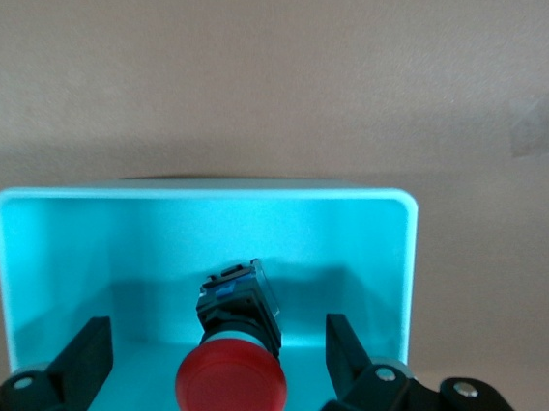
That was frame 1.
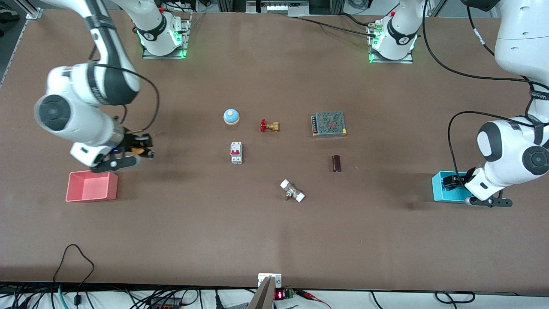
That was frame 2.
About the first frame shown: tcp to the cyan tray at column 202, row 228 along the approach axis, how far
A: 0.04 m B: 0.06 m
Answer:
A
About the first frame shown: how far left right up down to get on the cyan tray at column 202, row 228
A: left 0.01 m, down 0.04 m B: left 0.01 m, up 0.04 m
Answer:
B
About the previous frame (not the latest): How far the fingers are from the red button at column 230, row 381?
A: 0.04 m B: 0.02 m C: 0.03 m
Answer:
A
